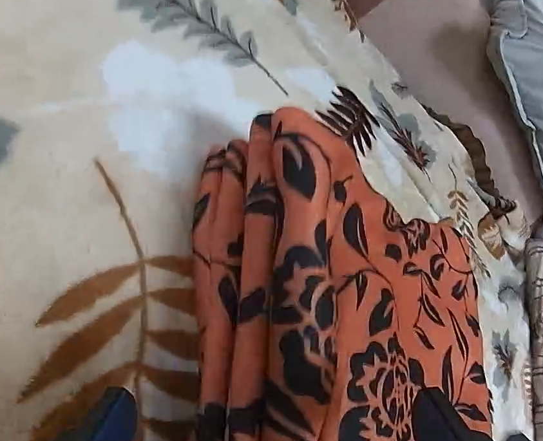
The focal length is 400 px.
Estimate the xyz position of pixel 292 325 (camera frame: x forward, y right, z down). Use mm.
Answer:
(120, 6, 33)

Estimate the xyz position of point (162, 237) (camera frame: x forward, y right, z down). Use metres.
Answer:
(0.156, -0.044, 0.006)

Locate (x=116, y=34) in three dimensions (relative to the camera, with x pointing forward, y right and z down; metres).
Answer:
(0.176, -0.077, -0.098)

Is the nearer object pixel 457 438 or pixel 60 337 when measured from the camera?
pixel 457 438

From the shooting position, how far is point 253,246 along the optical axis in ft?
0.46

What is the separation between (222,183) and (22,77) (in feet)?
0.32

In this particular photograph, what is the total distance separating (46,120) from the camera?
0.434 ft

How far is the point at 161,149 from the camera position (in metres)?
0.17

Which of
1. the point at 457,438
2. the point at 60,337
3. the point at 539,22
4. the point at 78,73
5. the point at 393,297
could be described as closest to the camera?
the point at 457,438

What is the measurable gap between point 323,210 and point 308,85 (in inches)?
7.81

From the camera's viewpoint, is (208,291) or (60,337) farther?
(208,291)

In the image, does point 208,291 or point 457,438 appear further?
point 208,291

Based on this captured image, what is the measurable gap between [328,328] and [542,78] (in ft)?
1.92

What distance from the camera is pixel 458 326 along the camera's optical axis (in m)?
0.23

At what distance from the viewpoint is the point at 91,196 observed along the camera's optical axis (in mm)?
137

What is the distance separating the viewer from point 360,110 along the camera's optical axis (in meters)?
0.36

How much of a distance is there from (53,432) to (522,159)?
0.81 meters

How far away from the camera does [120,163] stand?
5.99 inches

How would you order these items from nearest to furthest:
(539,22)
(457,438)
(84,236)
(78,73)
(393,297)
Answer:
(457,438)
(84,236)
(78,73)
(393,297)
(539,22)

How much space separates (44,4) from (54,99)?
0.207 ft

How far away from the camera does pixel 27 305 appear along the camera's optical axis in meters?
0.10

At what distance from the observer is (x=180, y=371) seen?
0.448 feet
